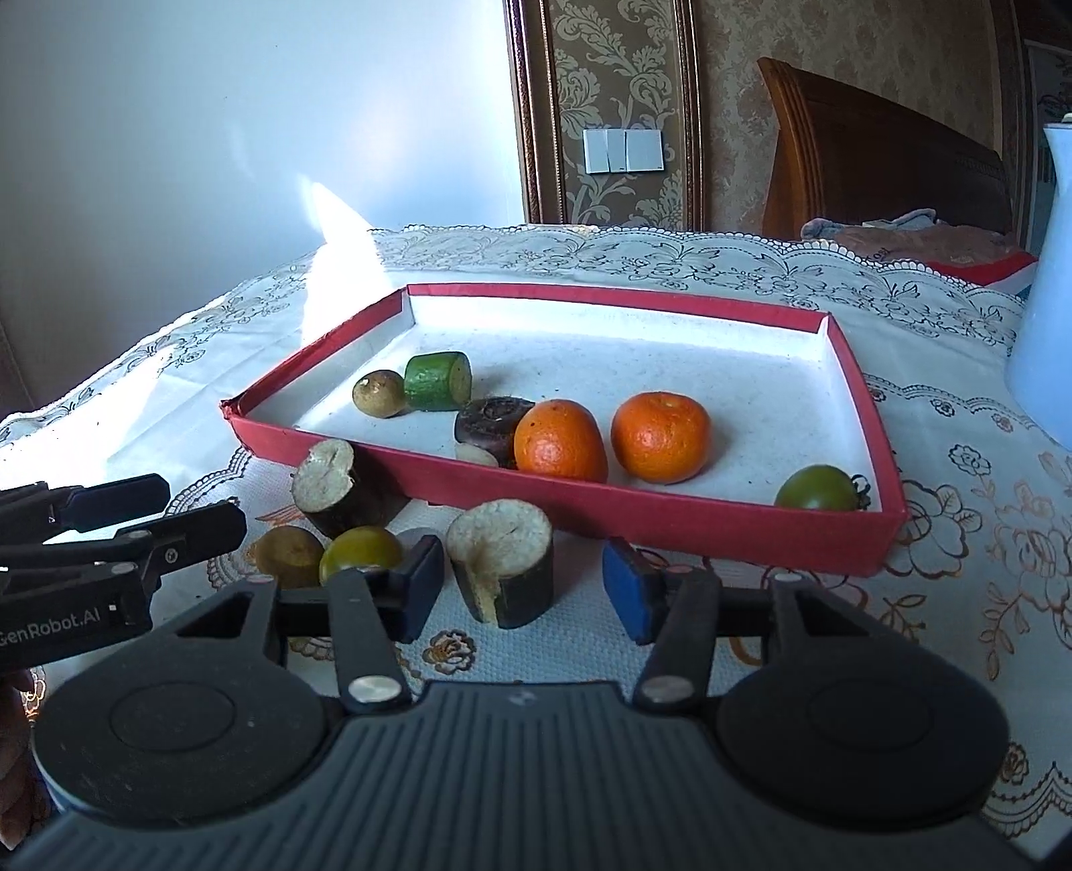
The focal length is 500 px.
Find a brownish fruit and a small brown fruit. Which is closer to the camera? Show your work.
Brownish fruit: at (289, 555), depth ≈ 17.3 cm
Small brown fruit: at (380, 394), depth ≈ 26.4 cm
Compare the depths: 17.3 < 26.4
Closer to the camera: brownish fruit
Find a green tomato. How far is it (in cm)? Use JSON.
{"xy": [818, 488], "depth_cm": 15.7}
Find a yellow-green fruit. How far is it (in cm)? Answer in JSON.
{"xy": [360, 550], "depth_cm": 16.0}
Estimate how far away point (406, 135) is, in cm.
79.3
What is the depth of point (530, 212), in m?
0.866
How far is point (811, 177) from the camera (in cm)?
91.4
